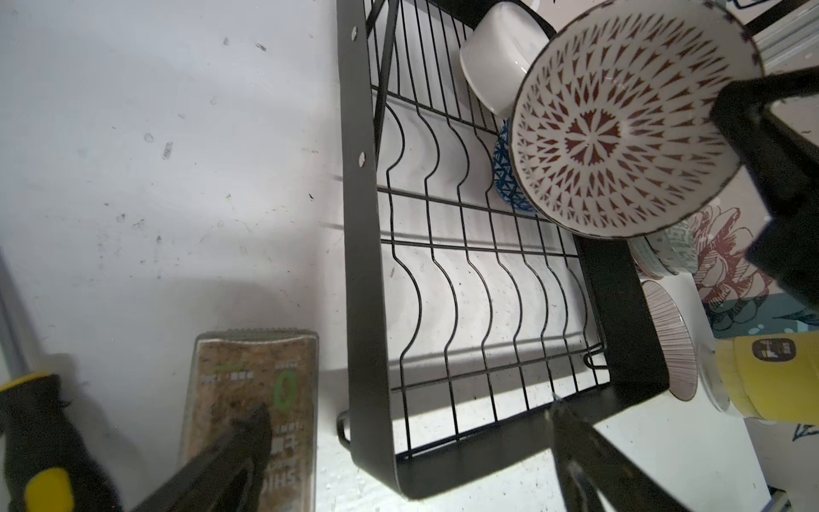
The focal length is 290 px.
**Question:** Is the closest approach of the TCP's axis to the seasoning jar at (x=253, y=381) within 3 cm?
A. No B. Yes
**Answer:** A.

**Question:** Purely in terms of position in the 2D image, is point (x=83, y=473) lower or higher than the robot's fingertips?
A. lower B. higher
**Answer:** A.

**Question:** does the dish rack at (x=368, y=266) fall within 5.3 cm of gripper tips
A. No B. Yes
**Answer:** A.

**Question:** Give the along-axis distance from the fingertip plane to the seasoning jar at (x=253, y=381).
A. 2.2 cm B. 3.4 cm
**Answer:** A.

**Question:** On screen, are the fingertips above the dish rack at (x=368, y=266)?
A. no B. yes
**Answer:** A.

